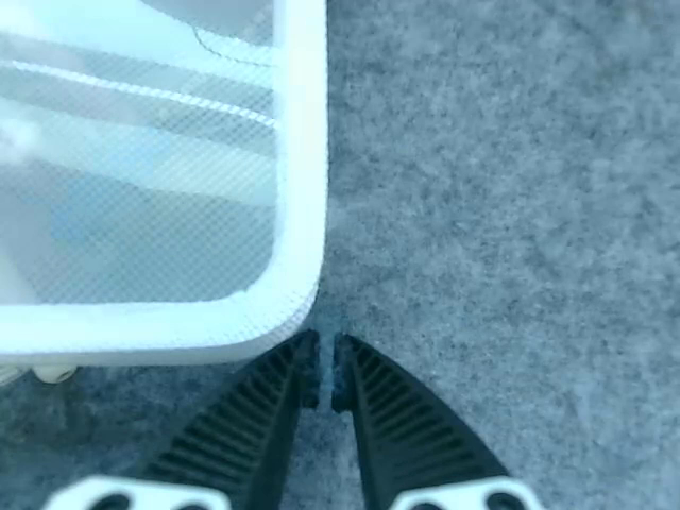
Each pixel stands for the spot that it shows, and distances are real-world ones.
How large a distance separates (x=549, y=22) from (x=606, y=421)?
113 mm

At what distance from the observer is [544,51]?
0.14 metres

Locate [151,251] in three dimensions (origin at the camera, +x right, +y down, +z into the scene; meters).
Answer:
(-0.054, -0.001, 0.129)

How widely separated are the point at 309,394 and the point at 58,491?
82 millimetres

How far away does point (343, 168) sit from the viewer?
0.463 feet

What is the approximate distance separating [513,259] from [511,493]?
0.07 m

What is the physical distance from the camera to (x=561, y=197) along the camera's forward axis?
133 millimetres

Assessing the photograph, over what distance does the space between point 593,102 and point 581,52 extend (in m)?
0.02

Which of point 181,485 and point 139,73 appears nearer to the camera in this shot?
point 181,485

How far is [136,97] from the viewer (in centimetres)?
13.4

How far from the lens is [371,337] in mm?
132

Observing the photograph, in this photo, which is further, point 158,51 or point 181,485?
point 158,51

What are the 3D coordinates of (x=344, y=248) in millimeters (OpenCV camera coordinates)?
(-2, -2, 137)

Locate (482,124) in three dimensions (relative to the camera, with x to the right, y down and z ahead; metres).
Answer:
(0.038, -0.038, 0.139)

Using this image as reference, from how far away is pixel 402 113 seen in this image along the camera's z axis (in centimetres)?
14.2

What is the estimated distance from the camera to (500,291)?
0.13 metres

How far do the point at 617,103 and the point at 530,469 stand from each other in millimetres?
103

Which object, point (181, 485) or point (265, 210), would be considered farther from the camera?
point (265, 210)

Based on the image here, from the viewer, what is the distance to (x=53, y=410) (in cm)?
13.9

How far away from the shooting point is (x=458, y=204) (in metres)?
0.14

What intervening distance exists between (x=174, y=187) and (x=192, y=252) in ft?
0.06
